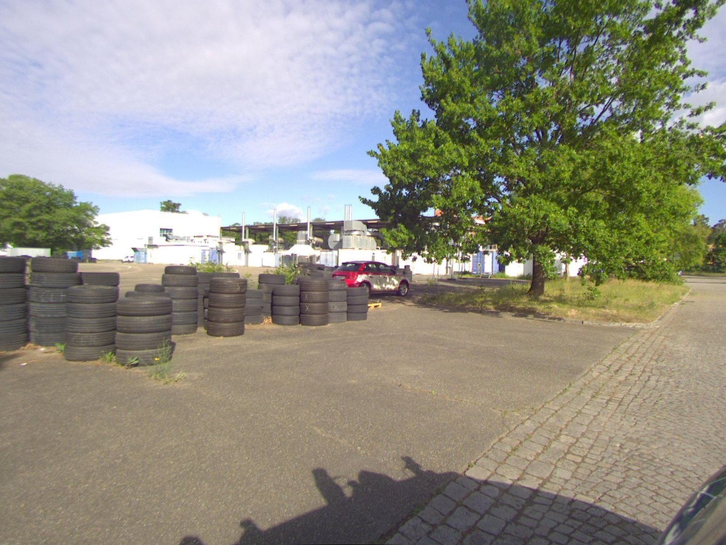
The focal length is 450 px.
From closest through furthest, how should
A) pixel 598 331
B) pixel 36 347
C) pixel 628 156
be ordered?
1. pixel 36 347
2. pixel 598 331
3. pixel 628 156

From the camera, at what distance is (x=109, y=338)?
6.00 meters

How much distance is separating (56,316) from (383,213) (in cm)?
1026

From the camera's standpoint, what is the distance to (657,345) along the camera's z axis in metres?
9.03

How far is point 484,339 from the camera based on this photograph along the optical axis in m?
8.62

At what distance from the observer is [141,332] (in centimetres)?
559

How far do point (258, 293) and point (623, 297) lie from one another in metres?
14.4

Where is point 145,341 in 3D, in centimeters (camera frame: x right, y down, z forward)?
(-274, 83, 559)

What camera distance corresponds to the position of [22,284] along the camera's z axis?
6522 millimetres

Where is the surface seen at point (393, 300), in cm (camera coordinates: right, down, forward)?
(113, 99, 1673)

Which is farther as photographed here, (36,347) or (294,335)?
(294,335)

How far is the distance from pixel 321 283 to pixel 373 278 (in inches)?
306

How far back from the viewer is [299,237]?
7038 centimetres

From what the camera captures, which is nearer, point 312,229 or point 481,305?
point 481,305

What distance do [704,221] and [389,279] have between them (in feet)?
89.7

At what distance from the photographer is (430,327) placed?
10.1 meters

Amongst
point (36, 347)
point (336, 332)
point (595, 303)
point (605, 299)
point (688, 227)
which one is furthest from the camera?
point (688, 227)

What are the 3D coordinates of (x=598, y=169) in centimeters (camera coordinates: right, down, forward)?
(629, -265, 1222)

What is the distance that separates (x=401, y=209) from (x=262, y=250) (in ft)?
213

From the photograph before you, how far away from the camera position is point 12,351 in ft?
20.3

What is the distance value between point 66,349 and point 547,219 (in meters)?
10.1

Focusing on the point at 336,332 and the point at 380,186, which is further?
the point at 380,186

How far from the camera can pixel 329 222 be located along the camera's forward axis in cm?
6618
